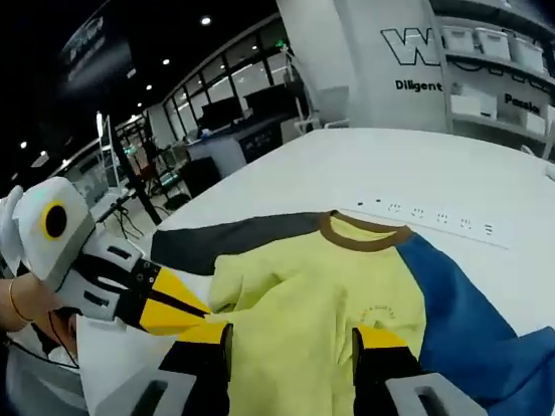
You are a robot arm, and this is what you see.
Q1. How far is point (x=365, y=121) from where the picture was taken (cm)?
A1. 225.3

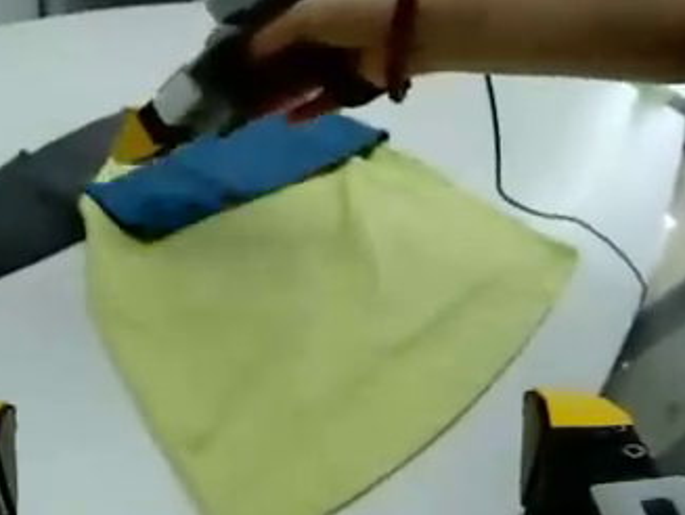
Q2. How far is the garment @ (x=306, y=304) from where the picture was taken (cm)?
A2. 28.2

